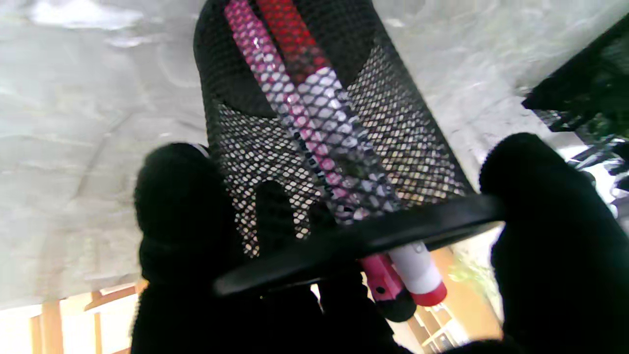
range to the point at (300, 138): 6.3 centimeters
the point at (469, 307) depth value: 53.2 centimeters
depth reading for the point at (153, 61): 10.8 centimeters
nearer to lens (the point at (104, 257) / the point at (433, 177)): The point at (433, 177)
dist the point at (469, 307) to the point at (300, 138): 62.9 centimeters
